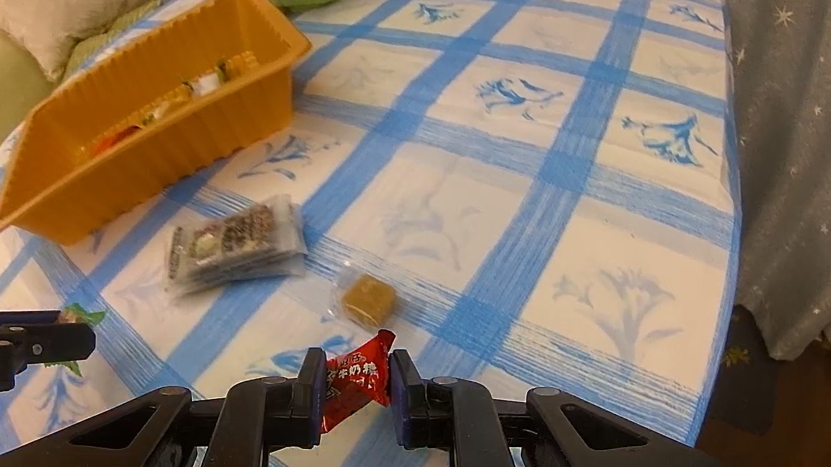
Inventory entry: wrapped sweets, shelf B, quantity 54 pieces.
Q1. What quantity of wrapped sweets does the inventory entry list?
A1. 54 pieces

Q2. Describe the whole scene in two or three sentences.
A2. A table-like surface is covered with a white cloth printed with blue bands and flowers. On it are an orange-yellow container with a few things inside, a clear packet with dark contents and a small brown piece in clear wrapping. At the bottom, black gripper jaws hold a red wrapper, and a grey fabric with star shapes hangs at the right.

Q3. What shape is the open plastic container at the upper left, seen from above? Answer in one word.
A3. Rectangular

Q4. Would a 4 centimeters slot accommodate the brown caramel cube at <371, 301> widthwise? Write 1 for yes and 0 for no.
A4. 1

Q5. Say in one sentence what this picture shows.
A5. A black gripper holds a small red wrapped item over a blue-and-white patterned cloth, with a few other packaged items and a plastic container nearby.

